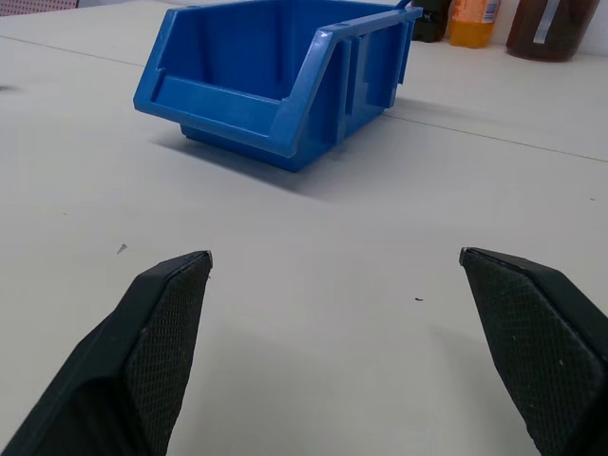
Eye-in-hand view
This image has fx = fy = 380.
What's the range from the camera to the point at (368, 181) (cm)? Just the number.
20.7
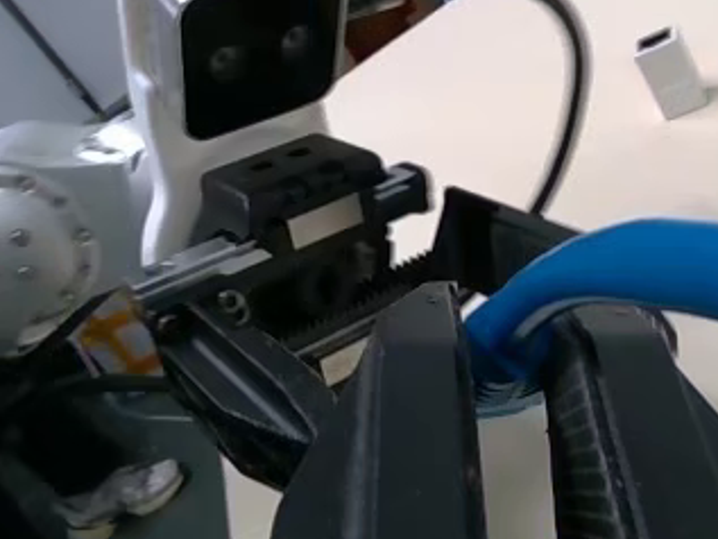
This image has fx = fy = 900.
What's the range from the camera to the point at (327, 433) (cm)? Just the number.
7.4
